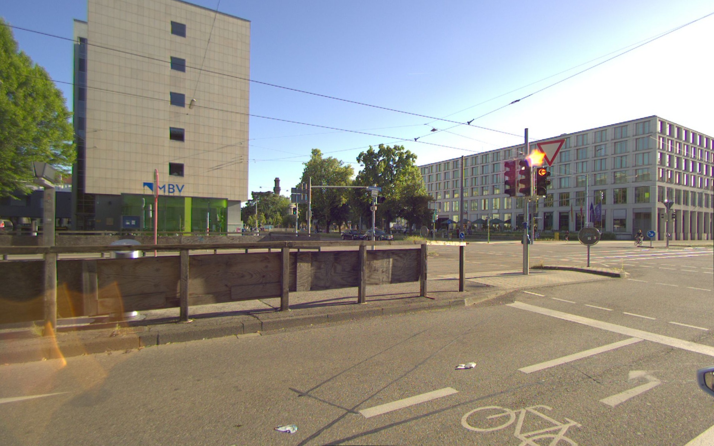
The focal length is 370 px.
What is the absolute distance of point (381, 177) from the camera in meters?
65.7

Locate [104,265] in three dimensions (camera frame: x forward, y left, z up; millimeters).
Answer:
(4625, 3227, -478)

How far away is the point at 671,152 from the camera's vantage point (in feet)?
243

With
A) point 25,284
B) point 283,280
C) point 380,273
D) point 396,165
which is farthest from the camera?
point 396,165

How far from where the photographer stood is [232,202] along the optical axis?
38.8 m

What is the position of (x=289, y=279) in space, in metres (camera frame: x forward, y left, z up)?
(5.88, 1.12, -0.83)

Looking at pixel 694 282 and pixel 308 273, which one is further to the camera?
pixel 694 282

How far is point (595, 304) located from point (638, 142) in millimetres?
83479

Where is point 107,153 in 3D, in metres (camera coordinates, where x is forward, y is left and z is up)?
(32.95, 22.68, 6.26)

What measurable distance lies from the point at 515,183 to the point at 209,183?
3270cm

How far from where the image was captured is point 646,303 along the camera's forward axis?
24.1 ft

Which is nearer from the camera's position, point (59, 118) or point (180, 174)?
point (59, 118)

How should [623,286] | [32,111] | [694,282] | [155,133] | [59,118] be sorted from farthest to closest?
[155,133] > [59,118] > [32,111] > [694,282] > [623,286]

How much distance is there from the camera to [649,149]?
70.1 metres

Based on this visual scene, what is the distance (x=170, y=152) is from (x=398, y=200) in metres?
35.8

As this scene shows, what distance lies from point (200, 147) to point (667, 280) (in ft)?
122

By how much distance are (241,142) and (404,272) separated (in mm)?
35737

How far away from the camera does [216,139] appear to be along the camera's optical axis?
37596 millimetres

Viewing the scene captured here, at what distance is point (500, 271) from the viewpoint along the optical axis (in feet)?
37.1

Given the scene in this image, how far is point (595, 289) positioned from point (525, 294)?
2.15m

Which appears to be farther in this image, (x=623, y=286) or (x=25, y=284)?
(x=623, y=286)

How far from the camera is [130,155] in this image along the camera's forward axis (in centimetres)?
3383

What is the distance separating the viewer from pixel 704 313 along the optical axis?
259 inches
